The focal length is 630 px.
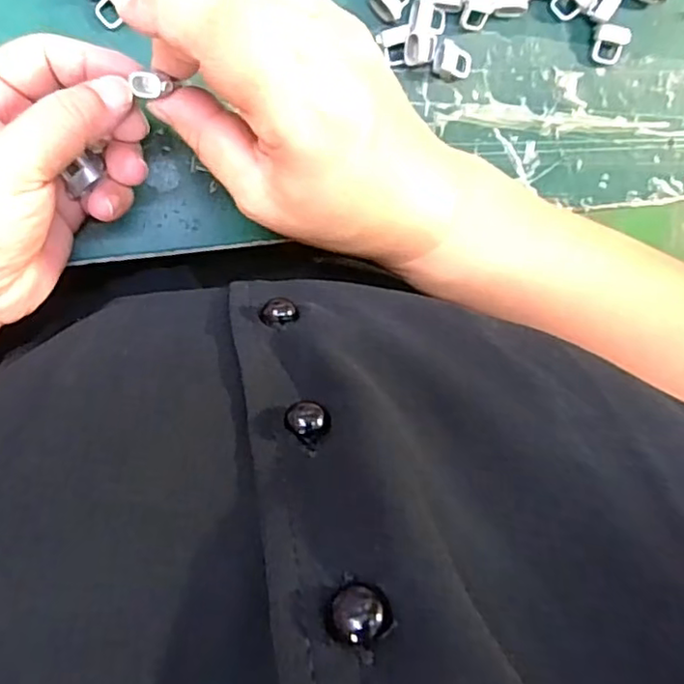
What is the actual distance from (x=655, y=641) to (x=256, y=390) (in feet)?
0.31

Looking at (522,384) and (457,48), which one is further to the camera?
(457,48)

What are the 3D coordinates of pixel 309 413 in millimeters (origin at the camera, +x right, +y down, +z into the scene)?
(-10, 17, 161)

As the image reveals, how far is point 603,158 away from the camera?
31.9 centimetres

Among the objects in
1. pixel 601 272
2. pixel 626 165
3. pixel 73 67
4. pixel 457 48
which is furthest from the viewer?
pixel 626 165

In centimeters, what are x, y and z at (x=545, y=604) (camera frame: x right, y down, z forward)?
(3.9, 5.1, 14.7)

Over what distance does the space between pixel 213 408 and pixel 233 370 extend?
0.01 meters

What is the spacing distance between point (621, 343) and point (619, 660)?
13.9cm

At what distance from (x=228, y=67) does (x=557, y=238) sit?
145mm

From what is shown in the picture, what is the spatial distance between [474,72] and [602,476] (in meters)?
0.20

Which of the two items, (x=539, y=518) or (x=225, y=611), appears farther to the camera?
(x=539, y=518)

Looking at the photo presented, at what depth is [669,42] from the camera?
31.7cm

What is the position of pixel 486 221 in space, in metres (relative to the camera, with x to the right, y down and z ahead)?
(0.049, -0.045, 0.234)

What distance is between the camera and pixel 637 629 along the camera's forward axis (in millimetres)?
146

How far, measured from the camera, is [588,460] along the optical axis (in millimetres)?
171

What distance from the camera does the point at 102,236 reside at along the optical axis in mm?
264

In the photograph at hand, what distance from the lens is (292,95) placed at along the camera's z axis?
6.65 inches

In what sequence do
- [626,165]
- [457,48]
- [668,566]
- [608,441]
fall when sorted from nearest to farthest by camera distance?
[668,566] → [608,441] → [457,48] → [626,165]

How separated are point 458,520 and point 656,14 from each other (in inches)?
11.06

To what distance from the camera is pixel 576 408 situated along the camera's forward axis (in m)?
0.18

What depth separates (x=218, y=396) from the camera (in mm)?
167

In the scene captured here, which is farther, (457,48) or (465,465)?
(457,48)

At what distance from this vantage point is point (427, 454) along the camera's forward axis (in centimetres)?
16.1
